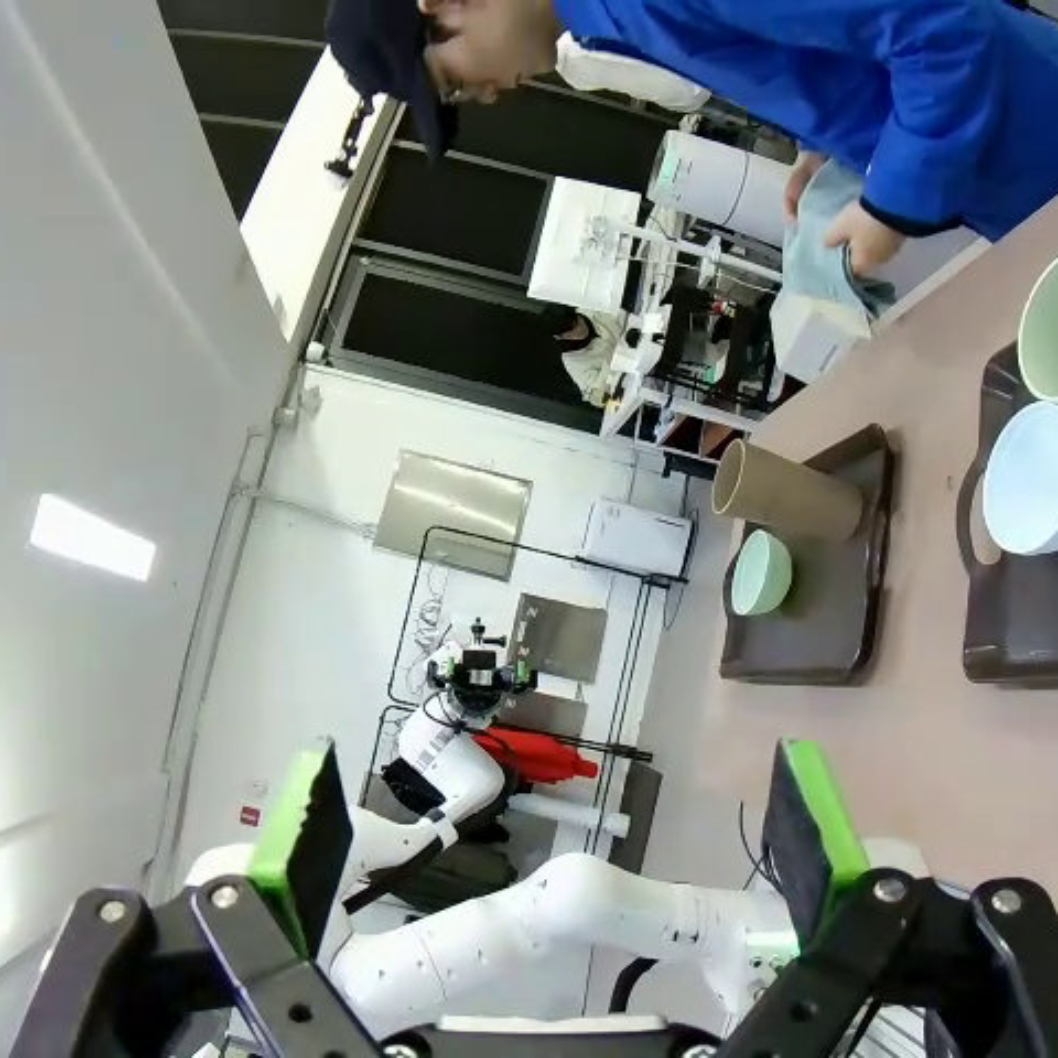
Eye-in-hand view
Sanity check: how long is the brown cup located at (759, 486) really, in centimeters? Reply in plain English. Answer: It measures roughly 17.2 centimetres.
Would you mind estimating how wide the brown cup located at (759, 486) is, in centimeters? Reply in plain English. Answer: 7.5 centimetres
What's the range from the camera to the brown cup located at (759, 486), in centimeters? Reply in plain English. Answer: Approximately 82.4 centimetres.
